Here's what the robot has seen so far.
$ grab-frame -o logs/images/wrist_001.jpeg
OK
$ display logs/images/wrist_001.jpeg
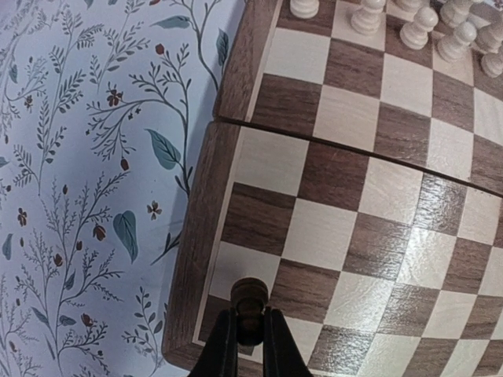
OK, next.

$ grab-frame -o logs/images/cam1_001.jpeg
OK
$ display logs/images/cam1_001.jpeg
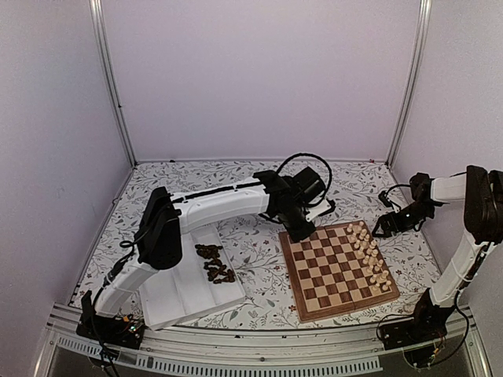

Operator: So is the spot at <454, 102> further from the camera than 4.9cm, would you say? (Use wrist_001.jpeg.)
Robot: Yes.
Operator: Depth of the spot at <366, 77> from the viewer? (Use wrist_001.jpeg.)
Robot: 12.1cm.
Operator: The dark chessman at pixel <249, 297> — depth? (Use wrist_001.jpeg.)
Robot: 9.7cm.
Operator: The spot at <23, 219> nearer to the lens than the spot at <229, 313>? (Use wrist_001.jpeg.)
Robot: No.
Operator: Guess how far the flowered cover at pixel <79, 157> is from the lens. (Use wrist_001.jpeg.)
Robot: 17.2cm.
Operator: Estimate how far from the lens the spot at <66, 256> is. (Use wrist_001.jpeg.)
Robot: 17.2cm.
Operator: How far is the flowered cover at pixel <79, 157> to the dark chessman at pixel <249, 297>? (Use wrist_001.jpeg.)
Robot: 16.1cm.
